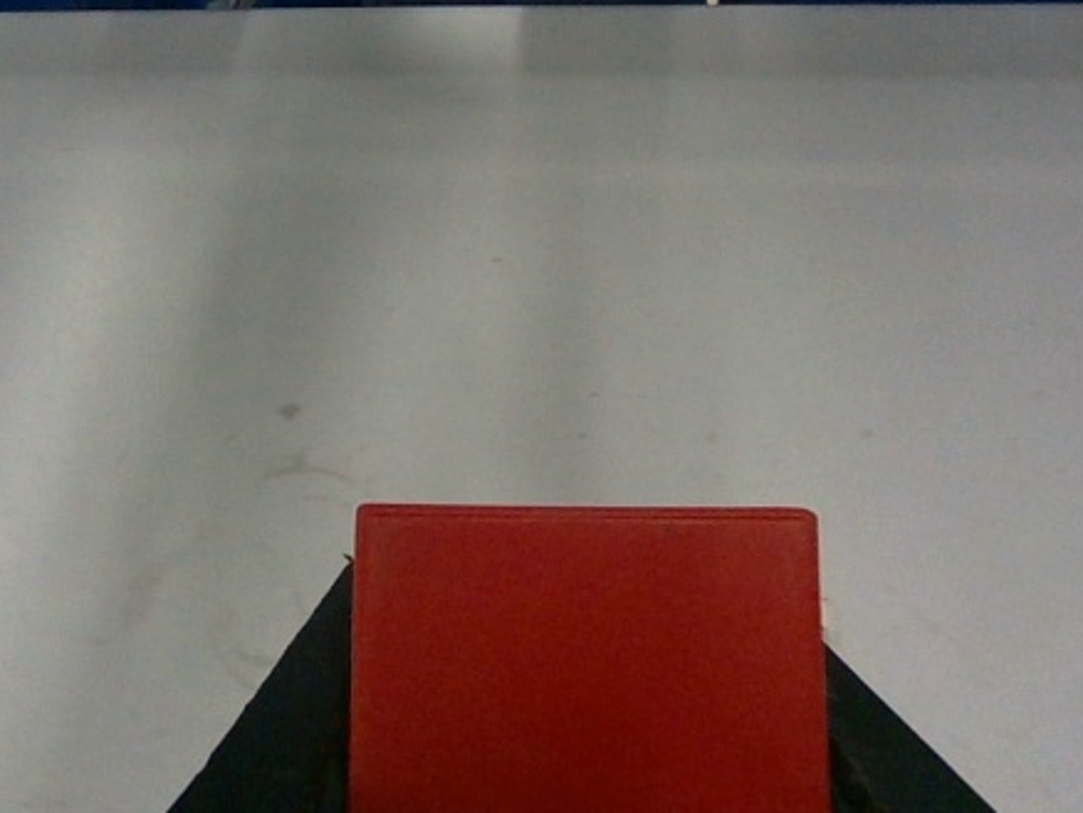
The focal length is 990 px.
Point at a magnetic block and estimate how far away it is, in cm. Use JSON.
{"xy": [587, 698], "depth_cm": 7.2}
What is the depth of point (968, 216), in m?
0.32
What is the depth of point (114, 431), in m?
0.31
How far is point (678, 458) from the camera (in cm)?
29.3
